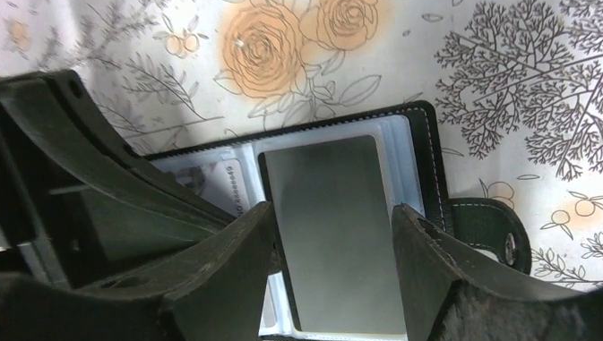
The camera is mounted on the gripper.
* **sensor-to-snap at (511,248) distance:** 0.15 m
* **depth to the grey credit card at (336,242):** 0.17 m
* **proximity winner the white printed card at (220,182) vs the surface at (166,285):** the surface at (166,285)
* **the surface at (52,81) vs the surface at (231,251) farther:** the surface at (52,81)
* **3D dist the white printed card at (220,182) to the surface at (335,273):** 0.07 m
